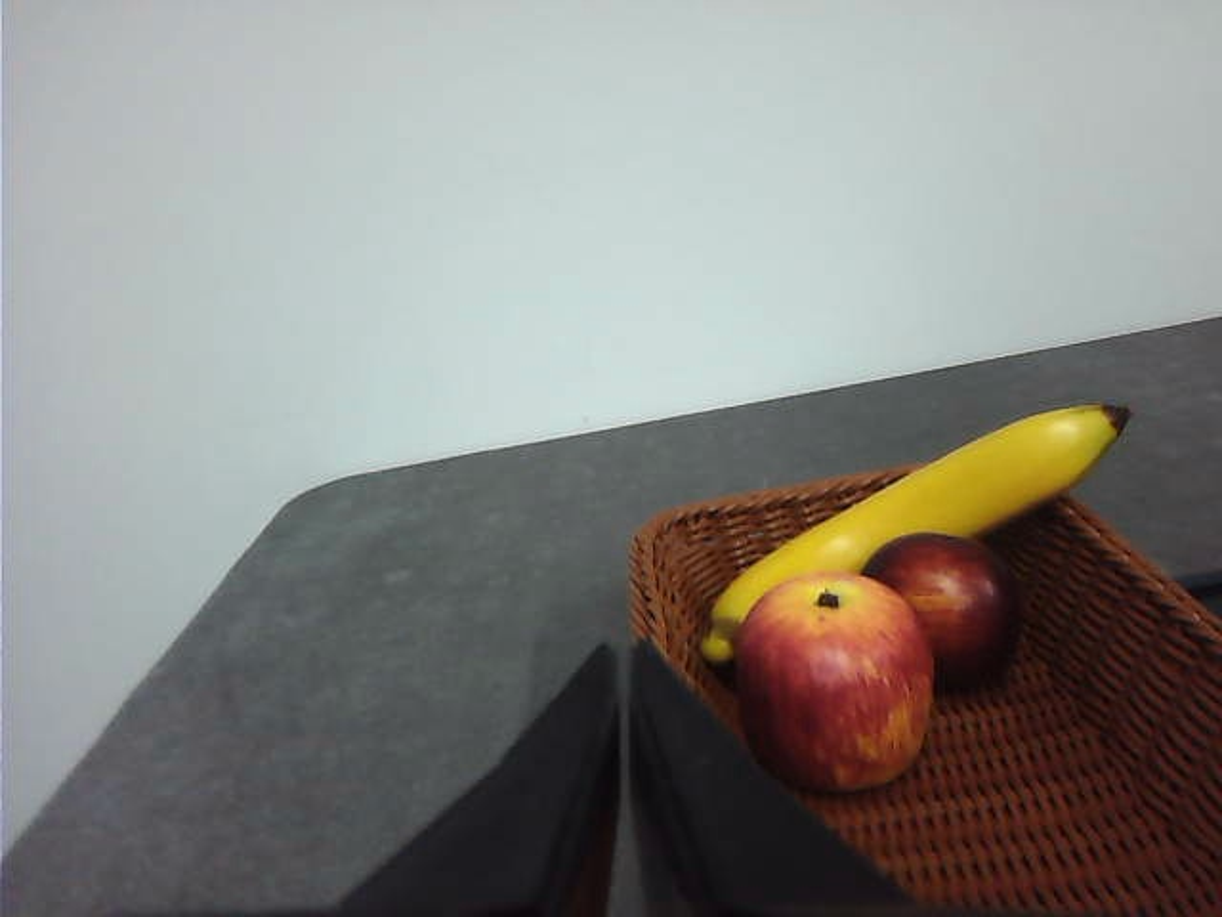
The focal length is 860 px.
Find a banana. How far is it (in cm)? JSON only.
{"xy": [1012, 469], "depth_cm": 36.6}
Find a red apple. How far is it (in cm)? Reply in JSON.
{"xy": [833, 677], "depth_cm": 28.8}
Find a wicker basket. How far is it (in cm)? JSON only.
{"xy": [1062, 788], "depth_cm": 30.4}
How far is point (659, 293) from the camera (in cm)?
70.5
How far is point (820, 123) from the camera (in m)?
0.664
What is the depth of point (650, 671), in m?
0.110
